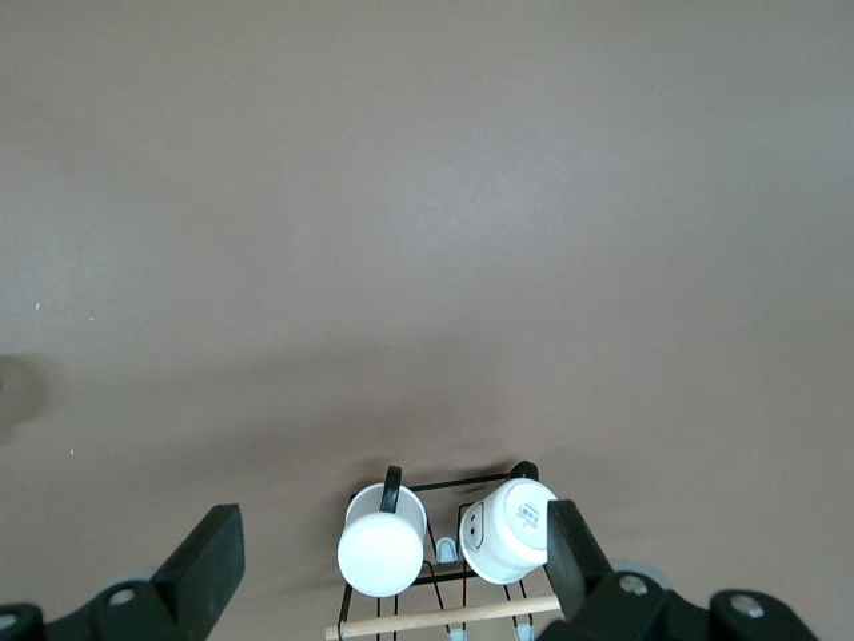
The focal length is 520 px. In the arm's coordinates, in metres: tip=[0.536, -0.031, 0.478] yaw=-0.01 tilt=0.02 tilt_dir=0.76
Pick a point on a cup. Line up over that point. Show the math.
Cup: at (380, 546)
Going straight down, the gripper lands at: (411, 332)
Error right in the picture: about -0.032 m
Error up in the picture: about -0.200 m
Picture right, in the arm's axes = (cos(yaw), sin(yaw)) = (cos(-0.01), sin(-0.01)) = (1.000, -0.010)
Picture up, in the arm's axes = (-sin(yaw), cos(yaw)) = (0.010, 1.000)
Move = error right * picture right + error up * picture up = -0.032 * (1.000, -0.010) + (-0.200) * (0.010, 1.000) = (-0.034, -0.200) m
Goal = tip + move = (0.536, -0.031) + (-0.034, -0.200) = (0.502, -0.231) m
Length of the move = sqrt((-0.034)^2 + (-0.200)^2) = 0.203 m
Lined up before moving (within 0.02 m)? 0.203 >= 0.02, so no
